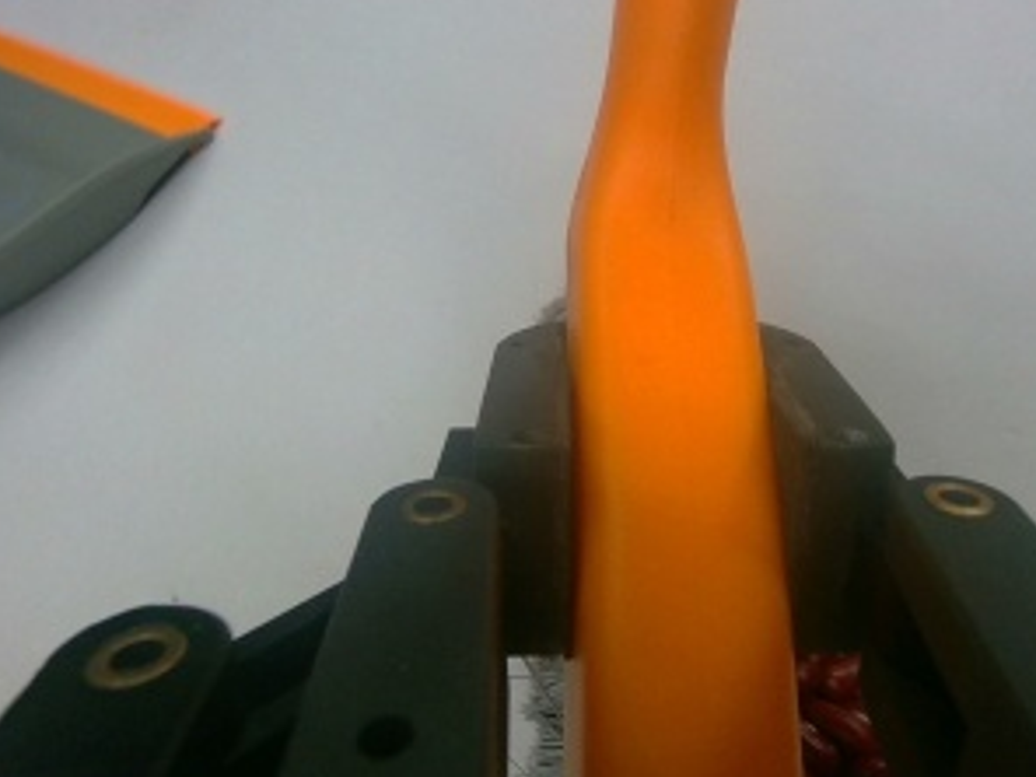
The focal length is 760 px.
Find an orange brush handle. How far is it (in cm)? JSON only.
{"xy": [684, 747], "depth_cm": 7.3}
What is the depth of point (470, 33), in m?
0.250
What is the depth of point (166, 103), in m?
0.257
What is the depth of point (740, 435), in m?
0.085
